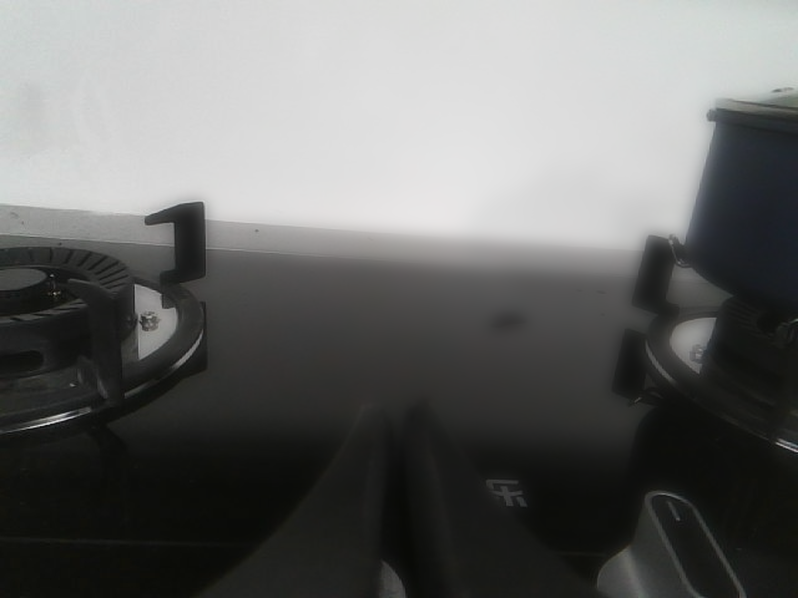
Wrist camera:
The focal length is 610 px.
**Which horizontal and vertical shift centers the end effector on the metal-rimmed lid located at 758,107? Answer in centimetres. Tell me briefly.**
16.7 centimeters right and 4.4 centimeters up.

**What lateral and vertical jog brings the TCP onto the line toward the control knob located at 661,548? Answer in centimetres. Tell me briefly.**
That's 7.5 centimeters right and 6.2 centimeters down.

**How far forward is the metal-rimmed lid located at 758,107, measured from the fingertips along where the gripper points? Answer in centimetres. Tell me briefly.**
About 19.2 centimeters.

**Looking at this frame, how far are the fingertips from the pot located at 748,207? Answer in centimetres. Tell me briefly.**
I'd put it at 24.8 centimeters.

